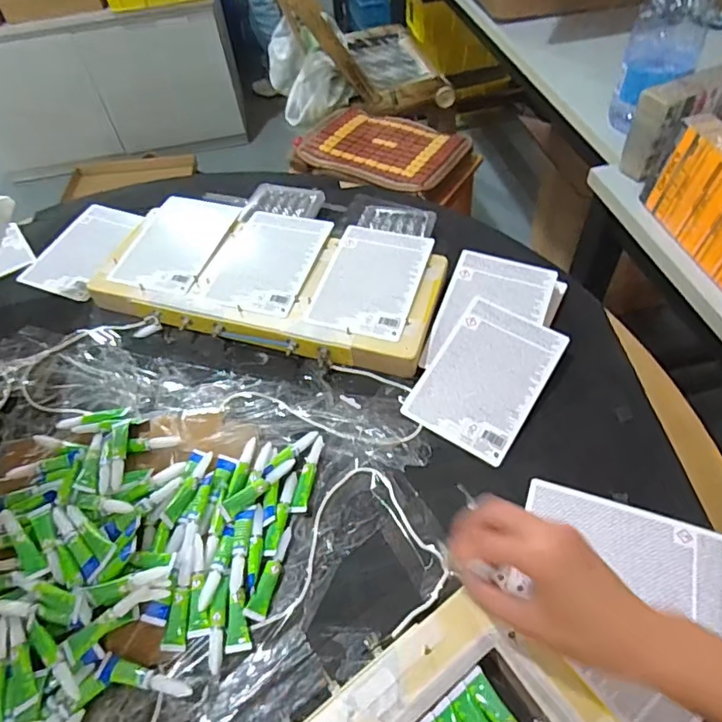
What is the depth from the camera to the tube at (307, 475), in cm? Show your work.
Edges: (318, 436), (297, 513)
Actual size across the line of sight ≈ 8.0 cm
Apparent size = sqrt((318 - 297)^2 + (513 - 436)^2) = 80 px
Focal length ≈ 540 px
Distance = focal length * actual size / apparent size = 540 * 8.0 / 80 = 54.0 cm
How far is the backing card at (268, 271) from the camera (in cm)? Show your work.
Edges: (204, 298), (333, 224)
Actual size across the line of sight ≈ 18.7 cm
Apparent size = sqrt((333 - 204)^2 + (298 - 224)^2) = 149 px
Distance = focal length * actual size / apparent size = 540 * 18.7 / 149 = 67.8 cm
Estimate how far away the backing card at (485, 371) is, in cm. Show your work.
Edges: (520, 315), (448, 441)
Actual size across the line of sight ≈ 15.7 cm
Apparent size = sqrt((520 - 448)^2 + (441 - 315)^2) = 145 px
Distance = focal length * actual size / apparent size = 540 * 15.7 / 145 = 58.5 cm
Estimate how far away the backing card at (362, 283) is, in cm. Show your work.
Edges: (387, 231), (349, 334)
Actual size across the line of sight ≈ 13.3 cm
Apparent size = sqrt((387 - 349)^2 + (334 - 231)^2) = 110 px
Distance = focal length * actual size / apparent size = 540 * 13.3 / 110 = 65.3 cm
